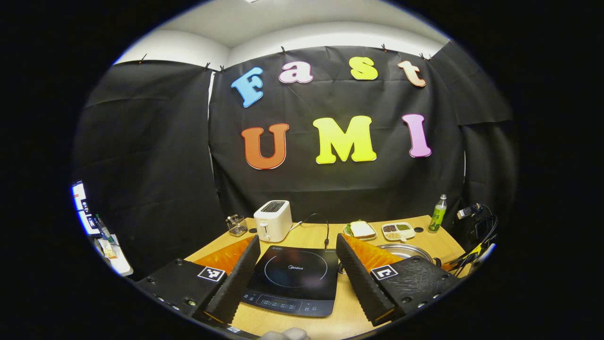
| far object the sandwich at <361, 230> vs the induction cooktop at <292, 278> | The sandwich. |
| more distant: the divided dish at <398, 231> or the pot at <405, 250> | The divided dish. |
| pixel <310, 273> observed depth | 35.4 cm. |
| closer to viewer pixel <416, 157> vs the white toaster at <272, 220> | The white toaster at <272, 220>. |
